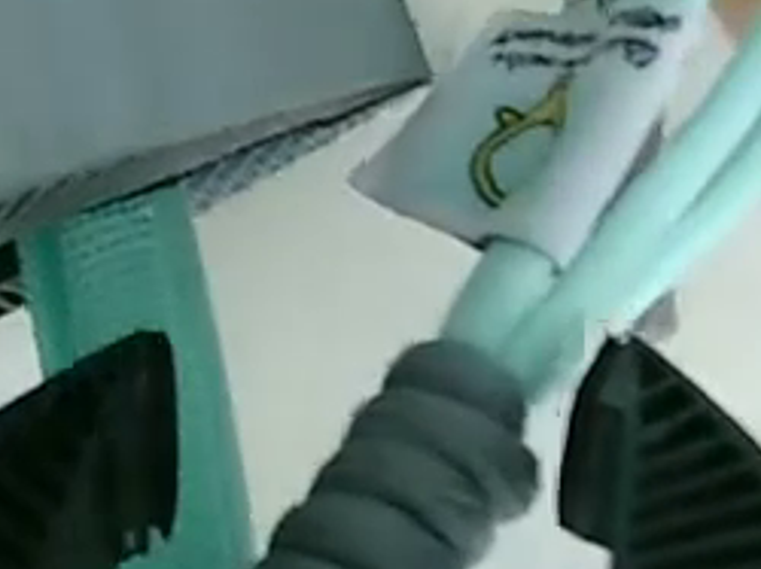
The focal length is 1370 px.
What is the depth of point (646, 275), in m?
0.142
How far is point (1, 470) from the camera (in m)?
0.112
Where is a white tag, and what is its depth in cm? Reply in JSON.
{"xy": [519, 150], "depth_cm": 14.9}
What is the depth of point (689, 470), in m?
0.111
